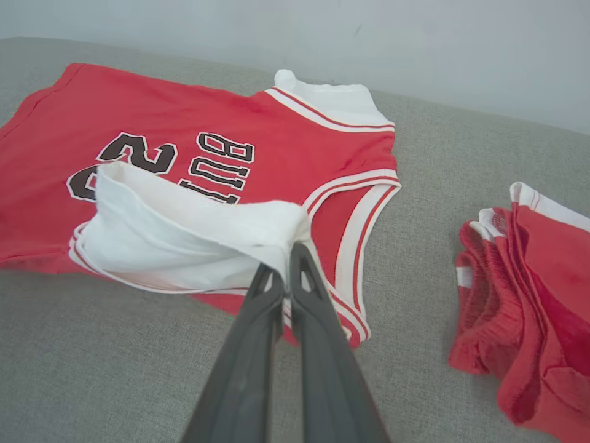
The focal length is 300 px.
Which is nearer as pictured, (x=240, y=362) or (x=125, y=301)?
(x=240, y=362)

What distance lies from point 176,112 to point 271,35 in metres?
0.279

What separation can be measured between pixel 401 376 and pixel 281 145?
0.756ft

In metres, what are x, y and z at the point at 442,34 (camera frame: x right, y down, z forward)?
(0.216, -0.275, 0.433)

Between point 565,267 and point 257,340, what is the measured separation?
242 millimetres

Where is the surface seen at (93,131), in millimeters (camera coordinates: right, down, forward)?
(-217, -97, 321)

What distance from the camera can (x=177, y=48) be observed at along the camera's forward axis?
0.587m

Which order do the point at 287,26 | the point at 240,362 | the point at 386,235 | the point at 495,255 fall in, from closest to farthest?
the point at 240,362 → the point at 495,255 → the point at 386,235 → the point at 287,26

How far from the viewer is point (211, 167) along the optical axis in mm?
294

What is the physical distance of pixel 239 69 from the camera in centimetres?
40.7

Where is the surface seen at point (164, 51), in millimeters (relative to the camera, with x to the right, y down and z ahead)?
(-264, -344, 600)

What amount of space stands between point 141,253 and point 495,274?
0.694 feet

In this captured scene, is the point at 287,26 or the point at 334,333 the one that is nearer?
the point at 334,333

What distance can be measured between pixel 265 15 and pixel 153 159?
34.6 cm

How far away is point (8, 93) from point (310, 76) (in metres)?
0.447

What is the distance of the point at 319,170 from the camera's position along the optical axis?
0.294m

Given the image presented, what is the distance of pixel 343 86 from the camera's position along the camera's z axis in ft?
1.285

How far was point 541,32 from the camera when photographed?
39.0 centimetres

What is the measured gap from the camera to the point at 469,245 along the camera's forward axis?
0.758 feet

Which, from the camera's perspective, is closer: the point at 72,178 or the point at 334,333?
the point at 334,333

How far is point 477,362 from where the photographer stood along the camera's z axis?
0.667 ft

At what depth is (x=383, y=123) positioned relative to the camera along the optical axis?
322mm

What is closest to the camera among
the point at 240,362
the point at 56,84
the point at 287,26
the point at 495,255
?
the point at 240,362
